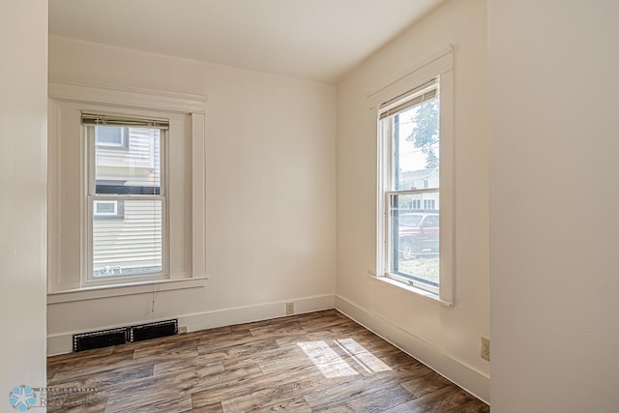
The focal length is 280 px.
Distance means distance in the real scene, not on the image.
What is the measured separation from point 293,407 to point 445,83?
2.33 metres

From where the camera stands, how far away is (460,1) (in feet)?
6.13

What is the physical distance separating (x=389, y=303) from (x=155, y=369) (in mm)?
1943

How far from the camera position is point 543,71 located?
1049 mm

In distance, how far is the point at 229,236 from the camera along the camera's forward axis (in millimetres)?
2943

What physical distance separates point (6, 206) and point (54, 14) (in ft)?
7.48

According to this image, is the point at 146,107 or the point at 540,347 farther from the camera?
the point at 146,107

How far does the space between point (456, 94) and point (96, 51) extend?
296 cm

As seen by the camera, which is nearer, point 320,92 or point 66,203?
point 66,203

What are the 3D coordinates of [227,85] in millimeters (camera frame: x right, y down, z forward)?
(-840, -1242, 2920)

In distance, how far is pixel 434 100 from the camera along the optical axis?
213cm

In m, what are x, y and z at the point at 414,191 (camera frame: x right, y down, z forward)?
(0.87, -0.13, 2.36)

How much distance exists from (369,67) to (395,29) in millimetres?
506

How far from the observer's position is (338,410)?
1.68 metres

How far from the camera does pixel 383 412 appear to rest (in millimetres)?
1663

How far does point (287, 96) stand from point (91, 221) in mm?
2274

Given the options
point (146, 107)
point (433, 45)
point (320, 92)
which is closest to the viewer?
point (433, 45)

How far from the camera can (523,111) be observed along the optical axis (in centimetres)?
111

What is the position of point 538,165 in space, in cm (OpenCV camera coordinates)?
(86, -15, 107)

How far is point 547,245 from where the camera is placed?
1045 millimetres

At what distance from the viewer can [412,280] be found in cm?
241

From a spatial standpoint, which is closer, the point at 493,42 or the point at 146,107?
the point at 493,42

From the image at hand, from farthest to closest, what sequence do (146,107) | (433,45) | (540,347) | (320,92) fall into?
1. (320,92)
2. (146,107)
3. (433,45)
4. (540,347)
